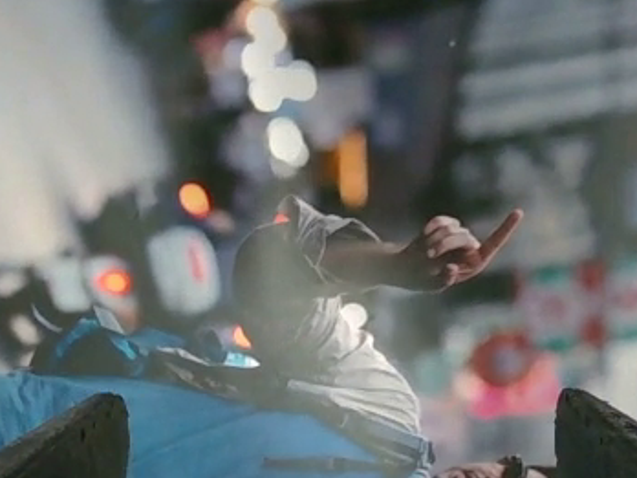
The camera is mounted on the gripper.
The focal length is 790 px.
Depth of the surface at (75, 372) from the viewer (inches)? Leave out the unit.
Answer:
9.3
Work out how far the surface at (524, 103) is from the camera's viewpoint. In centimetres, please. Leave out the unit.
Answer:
20.4
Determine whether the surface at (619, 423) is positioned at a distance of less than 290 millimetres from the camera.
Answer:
yes
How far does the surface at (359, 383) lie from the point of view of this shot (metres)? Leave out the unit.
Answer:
0.230
